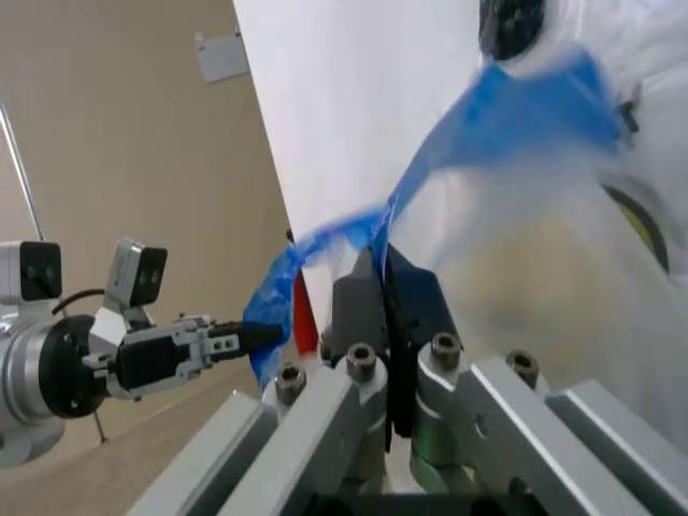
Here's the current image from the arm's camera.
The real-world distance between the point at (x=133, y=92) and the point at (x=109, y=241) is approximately 0.67 m.
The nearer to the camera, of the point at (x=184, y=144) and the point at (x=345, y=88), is the point at (x=345, y=88).
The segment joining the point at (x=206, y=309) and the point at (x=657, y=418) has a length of 2.23 m.
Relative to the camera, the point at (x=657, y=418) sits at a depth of 0.25 m.
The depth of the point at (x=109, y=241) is 2.00 m.
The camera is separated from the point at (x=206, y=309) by 2.20 m.
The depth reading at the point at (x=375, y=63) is 0.53 m.
